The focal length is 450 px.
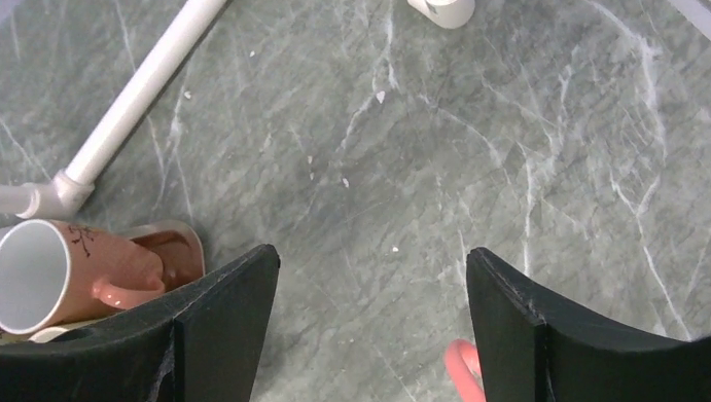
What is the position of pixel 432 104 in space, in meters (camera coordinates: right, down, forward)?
(0.060, -0.075, 0.343)

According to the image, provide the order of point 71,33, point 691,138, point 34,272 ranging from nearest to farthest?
point 691,138, point 34,272, point 71,33

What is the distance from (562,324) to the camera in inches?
3.06

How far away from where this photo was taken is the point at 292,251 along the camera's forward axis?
0.38m

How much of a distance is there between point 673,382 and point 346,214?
32.1 cm

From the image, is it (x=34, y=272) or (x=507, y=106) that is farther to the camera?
(x=34, y=272)

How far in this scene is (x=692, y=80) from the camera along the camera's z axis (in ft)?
0.91

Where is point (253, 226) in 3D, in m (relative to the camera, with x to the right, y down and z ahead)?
(-0.087, 0.022, 0.394)

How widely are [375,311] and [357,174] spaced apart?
0.11 meters

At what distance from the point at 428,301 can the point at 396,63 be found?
0.622 ft

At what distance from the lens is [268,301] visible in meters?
0.14

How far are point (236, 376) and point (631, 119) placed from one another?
29.7cm

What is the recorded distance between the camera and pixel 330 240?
1.198 ft

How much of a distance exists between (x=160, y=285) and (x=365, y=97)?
23.4 centimetres

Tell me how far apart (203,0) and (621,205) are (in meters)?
0.39

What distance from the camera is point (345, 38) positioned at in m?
0.38

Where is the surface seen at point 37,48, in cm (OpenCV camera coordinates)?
(-35.4, -17.0, 52.2)

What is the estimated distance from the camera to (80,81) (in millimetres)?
491

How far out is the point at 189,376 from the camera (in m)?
0.09

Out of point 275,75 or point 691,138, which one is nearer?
point 691,138

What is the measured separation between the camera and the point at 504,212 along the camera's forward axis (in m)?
0.32

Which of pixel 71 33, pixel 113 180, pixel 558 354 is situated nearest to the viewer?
pixel 558 354
